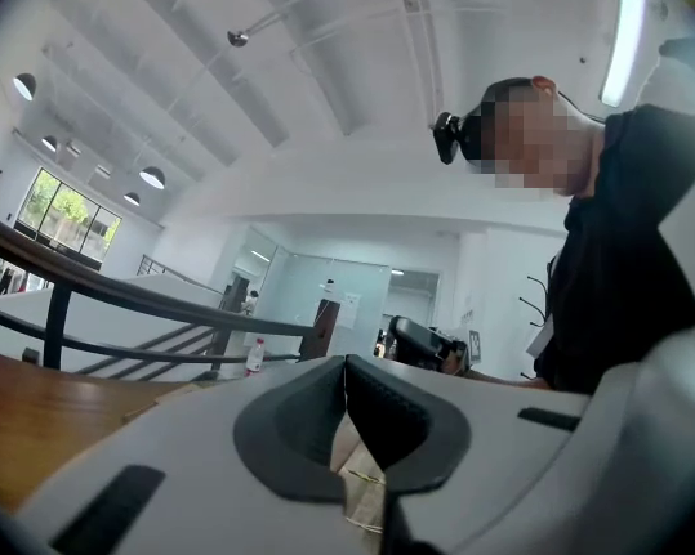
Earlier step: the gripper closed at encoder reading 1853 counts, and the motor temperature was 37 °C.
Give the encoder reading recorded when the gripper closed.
1853 counts

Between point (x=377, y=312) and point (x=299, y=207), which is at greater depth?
Point (x=377, y=312).

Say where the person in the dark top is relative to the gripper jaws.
The person is to the right of the gripper jaws, leaning in from beyond them.

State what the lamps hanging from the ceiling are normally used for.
Lighting the room

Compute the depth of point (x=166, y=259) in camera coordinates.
414 cm.

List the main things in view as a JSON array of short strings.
["gripper jaws", "person in a dark top", "head-mounted device", "plastic bottle", "railing", "hanging lamps", "window", "glass partition", "wall hooks"]

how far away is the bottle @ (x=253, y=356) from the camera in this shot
81 cm.

